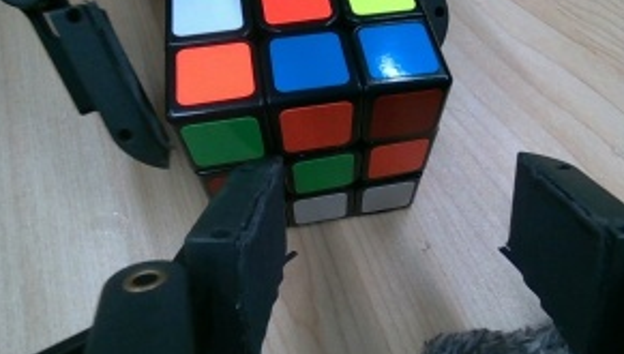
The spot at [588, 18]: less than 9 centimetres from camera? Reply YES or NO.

NO

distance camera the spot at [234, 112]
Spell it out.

eight centimetres

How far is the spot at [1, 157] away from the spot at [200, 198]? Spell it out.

six centimetres

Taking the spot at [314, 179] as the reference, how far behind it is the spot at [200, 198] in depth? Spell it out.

three centimetres

